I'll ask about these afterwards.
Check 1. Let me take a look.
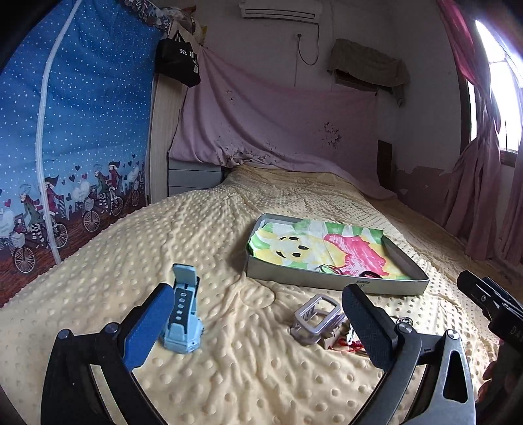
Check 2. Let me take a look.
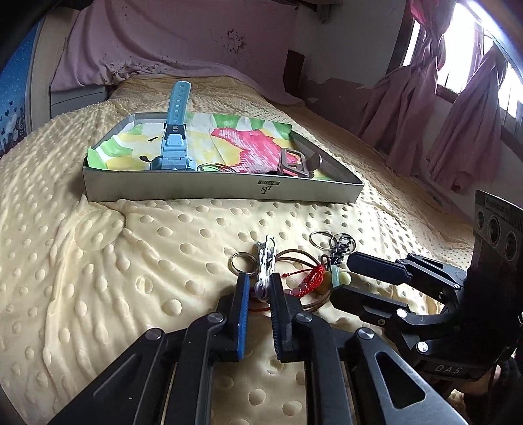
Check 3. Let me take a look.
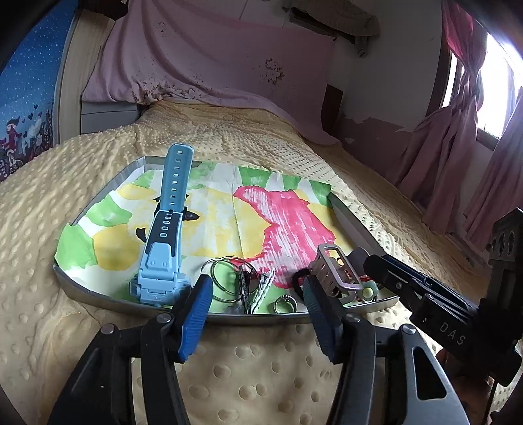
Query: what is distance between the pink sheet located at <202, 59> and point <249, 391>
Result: Straight line: 154.2 cm.
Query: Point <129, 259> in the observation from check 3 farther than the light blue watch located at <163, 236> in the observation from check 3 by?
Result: Close to 3.7 cm.
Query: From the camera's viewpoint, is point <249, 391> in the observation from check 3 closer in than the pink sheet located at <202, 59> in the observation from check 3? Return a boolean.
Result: true
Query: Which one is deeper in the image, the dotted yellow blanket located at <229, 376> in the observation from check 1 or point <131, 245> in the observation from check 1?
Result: I think point <131, 245> in the observation from check 1.
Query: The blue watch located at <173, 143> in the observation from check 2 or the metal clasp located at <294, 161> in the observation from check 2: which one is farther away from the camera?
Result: Looks like the metal clasp.
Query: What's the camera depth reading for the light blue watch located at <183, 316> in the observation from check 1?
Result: It's roughly 16.1 cm from the lens.
